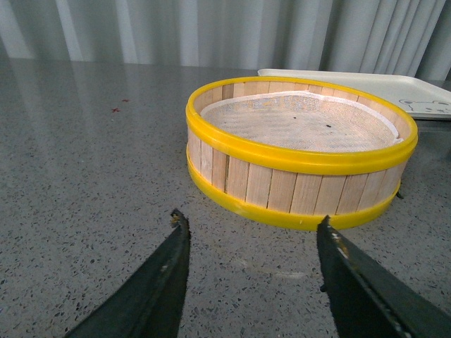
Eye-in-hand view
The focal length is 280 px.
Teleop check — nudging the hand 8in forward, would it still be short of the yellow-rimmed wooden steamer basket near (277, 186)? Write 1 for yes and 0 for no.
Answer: 0
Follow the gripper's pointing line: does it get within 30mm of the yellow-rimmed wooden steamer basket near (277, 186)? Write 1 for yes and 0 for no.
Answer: 0
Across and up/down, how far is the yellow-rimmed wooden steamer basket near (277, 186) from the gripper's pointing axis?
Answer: 1.1in right, 1.6in down
